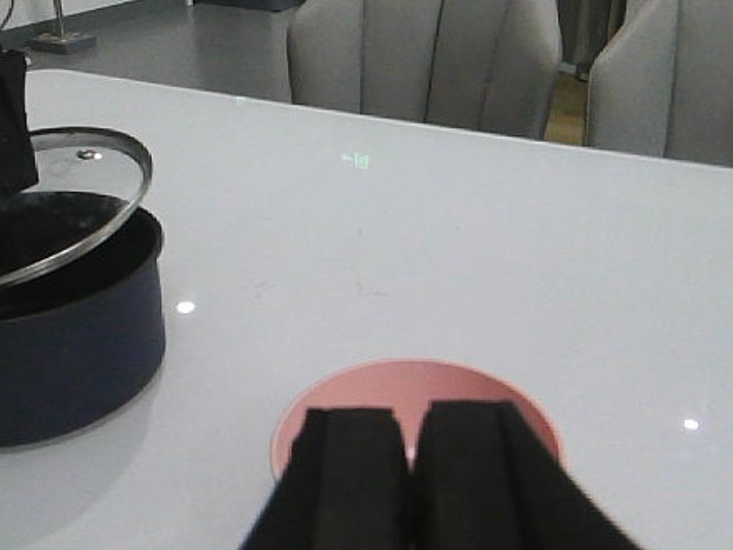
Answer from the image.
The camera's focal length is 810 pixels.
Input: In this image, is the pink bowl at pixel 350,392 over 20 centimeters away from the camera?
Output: yes
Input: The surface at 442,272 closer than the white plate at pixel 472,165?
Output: white plate not found
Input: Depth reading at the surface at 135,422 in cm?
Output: ~48.6 centimeters
